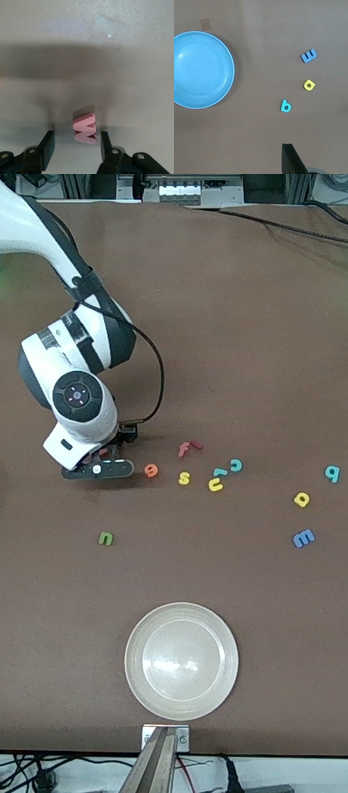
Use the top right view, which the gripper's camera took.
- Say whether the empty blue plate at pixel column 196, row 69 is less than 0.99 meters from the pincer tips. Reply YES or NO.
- YES
